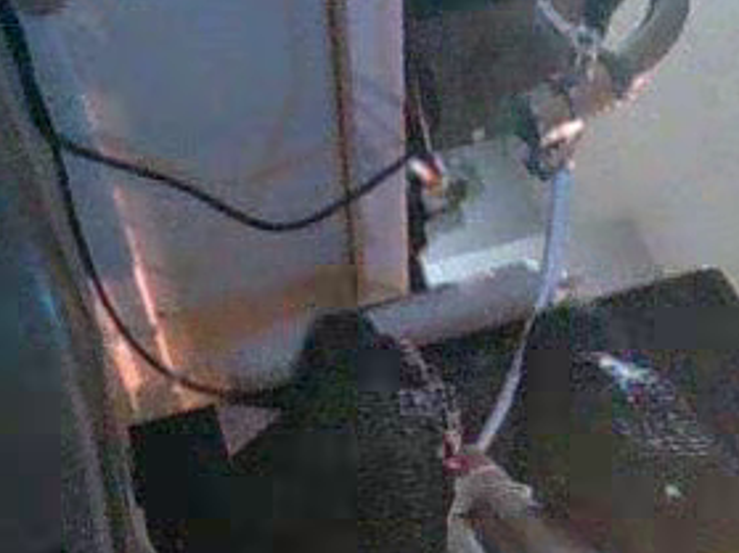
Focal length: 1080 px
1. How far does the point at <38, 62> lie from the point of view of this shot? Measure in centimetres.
~59.5cm.
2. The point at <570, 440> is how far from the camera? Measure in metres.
~0.081m.
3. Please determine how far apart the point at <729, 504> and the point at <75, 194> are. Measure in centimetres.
~63.8cm.
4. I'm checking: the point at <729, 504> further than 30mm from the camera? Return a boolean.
True
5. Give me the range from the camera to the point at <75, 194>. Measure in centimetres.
~67.1cm.
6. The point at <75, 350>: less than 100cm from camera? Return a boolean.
True
